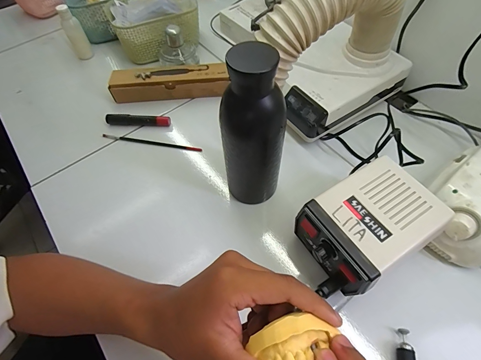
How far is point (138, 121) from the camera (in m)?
0.474
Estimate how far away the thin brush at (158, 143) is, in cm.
46.3
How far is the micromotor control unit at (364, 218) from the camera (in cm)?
32.6
